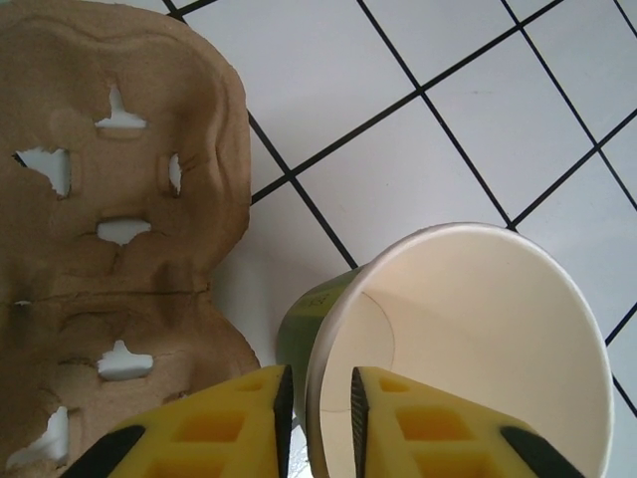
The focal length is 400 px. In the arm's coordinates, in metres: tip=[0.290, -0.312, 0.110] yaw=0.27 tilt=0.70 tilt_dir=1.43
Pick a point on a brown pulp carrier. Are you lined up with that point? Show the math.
Brown pulp carrier: pixel (101, 199)
Spot straight below the gripper: (255, 347)
Offset right in the image: about -0.071 m
Offset up in the image: about 0.066 m
Image right, in the arm's axes = (cos(yaw), sin(yaw)) = (cos(0.27), sin(0.27)) = (0.964, 0.267)
Image up, in the arm's axes = (-sin(yaw), cos(yaw)) = (-0.267, 0.964)
Move = offset right * image right + offset up * image up = -0.071 * (0.964, 0.267) + 0.066 * (-0.267, 0.964) = (-0.086, 0.045) m
Target = tip + move = (0.290, -0.312) + (-0.086, 0.045) = (0.204, -0.267) m
Length of the move = sqrt((-0.086)^2 + 0.045^2) = 0.097 m
Lined up (within 0.02 m)? 0.097 >= 0.02, so no
